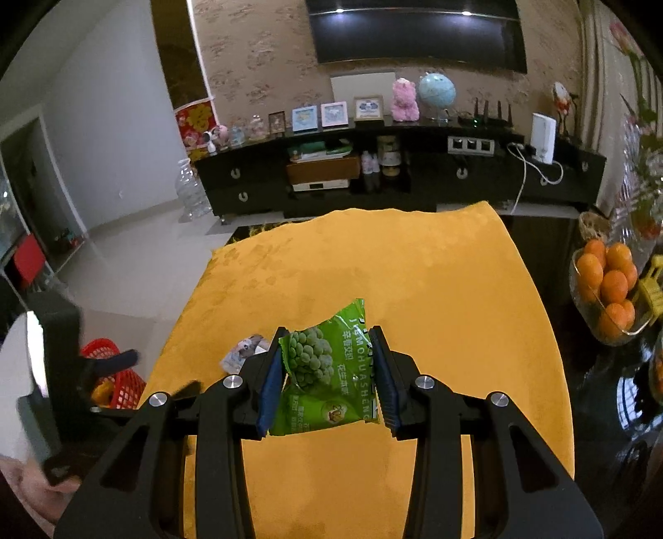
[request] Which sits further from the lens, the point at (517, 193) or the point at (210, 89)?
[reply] point at (210, 89)
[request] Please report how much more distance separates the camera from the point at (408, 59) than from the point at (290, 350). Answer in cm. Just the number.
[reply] 90.4
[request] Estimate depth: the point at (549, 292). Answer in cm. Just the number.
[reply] 27.2
